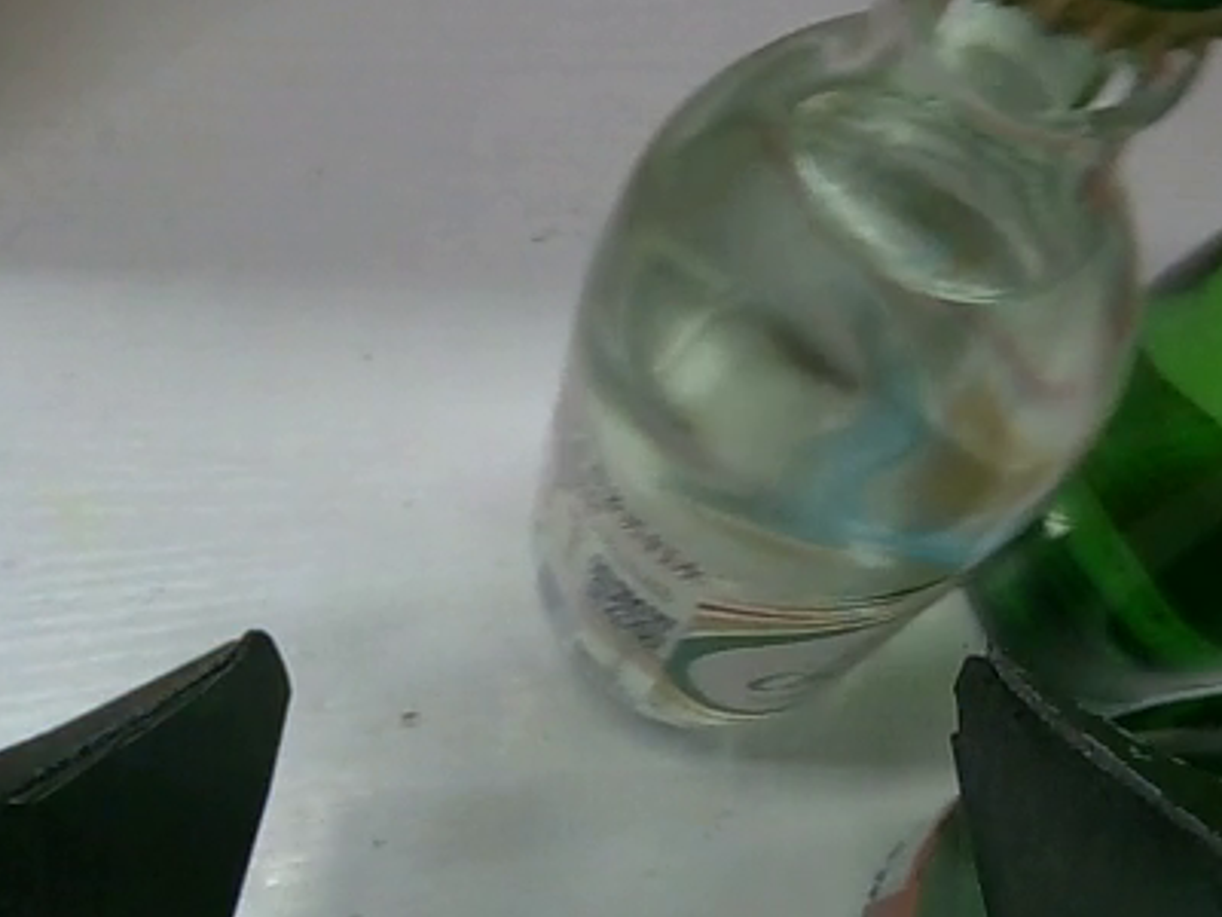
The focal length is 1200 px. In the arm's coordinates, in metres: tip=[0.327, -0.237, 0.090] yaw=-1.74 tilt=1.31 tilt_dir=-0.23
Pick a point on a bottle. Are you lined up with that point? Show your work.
Bottle: pixel (853, 340)
Where the gripper would land if it went straight down: (541, 800)
Offset right in the picture ≈ 0.014 m
Offset up in the picture ≈ 0.019 m
Picture right, in the arm's axes = (cos(yaw), sin(yaw)) = (cos(-1.74), sin(-1.74)) = (-0.168, -0.986)
Picture up, in the arm's axes = (-sin(yaw), cos(yaw)) = (0.986, -0.168)
Move = offset right * picture right + offset up * picture up = 0.014 * (-0.168, -0.986) + 0.019 * (0.986, -0.168) = (0.016, -0.017) m
Goal = tip + move = (0.327, -0.237) + (0.016, -0.017) = (0.343, -0.254) m
Length of the move = sqrt(0.016^2 + (-0.017)^2) = 0.023 m
Lined up (within 0.02 m)? 0.023 >= 0.02, so no
